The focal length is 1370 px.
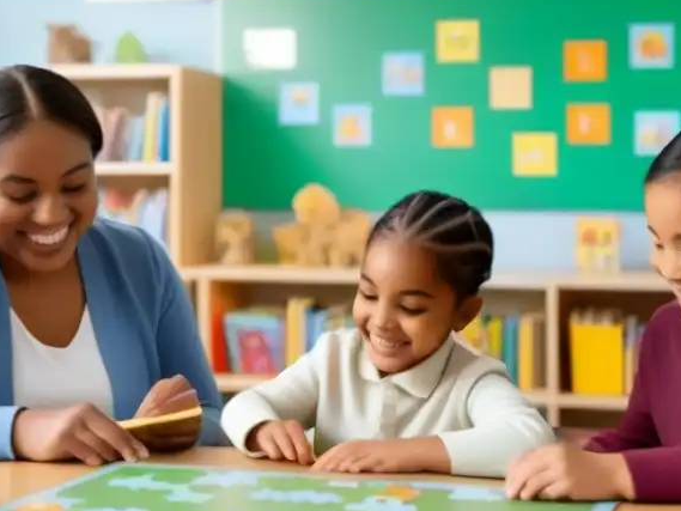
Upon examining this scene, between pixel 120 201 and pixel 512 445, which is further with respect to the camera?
pixel 120 201

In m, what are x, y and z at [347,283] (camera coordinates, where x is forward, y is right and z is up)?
(4.12, 0.02, -0.08)

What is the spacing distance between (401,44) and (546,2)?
0.47 meters

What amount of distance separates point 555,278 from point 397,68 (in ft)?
2.90

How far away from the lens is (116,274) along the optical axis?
2.00 metres

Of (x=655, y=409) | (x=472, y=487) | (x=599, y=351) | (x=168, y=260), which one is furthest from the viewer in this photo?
(x=599, y=351)

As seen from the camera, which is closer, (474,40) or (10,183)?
(10,183)

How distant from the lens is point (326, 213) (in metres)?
4.27

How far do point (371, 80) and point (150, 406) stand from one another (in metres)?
2.74

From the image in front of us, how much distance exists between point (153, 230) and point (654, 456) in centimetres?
294

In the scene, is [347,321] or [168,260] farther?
[347,321]

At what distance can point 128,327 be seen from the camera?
6.45 ft

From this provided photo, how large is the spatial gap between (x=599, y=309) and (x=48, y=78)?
2.60 m

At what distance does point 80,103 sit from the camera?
1.88 meters

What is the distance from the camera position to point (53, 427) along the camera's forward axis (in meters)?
1.58

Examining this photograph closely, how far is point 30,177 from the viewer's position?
1.80 metres

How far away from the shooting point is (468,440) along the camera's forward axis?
1.55m

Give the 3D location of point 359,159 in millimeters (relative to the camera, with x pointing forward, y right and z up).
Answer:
(4384, 61, 307)

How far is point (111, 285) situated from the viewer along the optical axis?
6.52 ft

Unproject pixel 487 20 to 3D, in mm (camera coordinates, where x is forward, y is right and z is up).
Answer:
(4305, 462, 737)

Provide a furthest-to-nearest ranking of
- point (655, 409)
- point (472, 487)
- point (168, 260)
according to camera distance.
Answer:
1. point (168, 260)
2. point (655, 409)
3. point (472, 487)

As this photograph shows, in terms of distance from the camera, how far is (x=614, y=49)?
4228 millimetres

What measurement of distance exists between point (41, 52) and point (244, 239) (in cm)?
101
